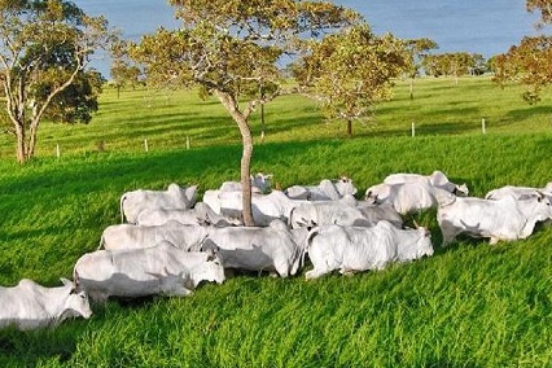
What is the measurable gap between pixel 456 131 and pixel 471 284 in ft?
123

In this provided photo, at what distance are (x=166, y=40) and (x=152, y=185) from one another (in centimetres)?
857

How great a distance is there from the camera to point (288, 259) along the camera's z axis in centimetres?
1555

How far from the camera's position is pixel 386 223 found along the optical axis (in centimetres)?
1600

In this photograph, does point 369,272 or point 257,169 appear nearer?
point 369,272

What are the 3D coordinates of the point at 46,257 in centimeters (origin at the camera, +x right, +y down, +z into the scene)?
(-502, 159, 1729)

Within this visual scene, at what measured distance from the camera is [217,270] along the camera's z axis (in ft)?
48.1

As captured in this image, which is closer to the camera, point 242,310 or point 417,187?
point 242,310

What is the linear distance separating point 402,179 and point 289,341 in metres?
11.9

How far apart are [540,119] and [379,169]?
1238 inches

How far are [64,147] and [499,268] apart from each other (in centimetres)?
4311

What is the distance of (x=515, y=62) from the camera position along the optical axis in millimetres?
26270

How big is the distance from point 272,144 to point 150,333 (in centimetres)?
2121

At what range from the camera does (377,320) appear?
1196 cm

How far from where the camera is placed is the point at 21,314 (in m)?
13.0

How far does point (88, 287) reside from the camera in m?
14.4

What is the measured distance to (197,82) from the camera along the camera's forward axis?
57.1ft

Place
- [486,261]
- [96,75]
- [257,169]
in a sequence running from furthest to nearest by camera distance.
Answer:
[96,75]
[257,169]
[486,261]

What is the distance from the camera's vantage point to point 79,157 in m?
32.9

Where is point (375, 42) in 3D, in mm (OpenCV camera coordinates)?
(2120, -3034, 16527)

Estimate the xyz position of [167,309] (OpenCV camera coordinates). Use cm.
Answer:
(-183, 211, 1336)

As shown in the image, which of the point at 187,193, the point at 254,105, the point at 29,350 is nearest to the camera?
the point at 29,350

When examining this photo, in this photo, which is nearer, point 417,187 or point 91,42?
point 417,187
